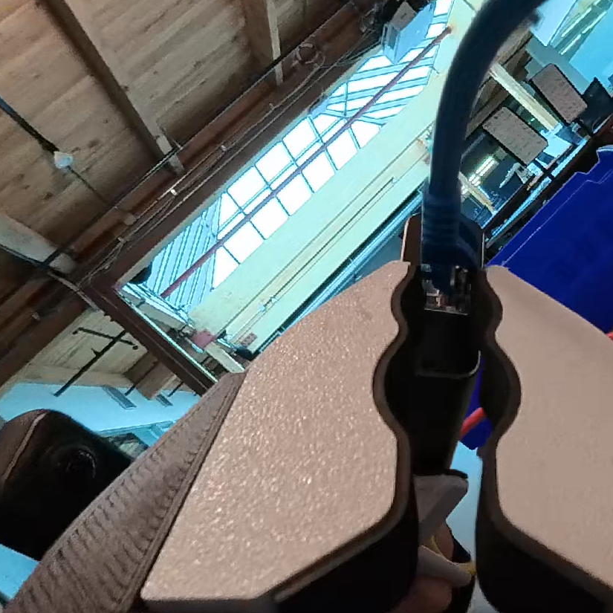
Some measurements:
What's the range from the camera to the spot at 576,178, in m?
About 0.530 m.
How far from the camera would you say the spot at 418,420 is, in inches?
About 6.0 in.
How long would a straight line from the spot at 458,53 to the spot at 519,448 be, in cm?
About 6.3 cm.
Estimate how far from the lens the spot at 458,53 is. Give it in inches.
About 3.7 in.
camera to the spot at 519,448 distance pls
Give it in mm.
About 77 mm.
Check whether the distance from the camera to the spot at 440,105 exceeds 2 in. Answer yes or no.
Yes.
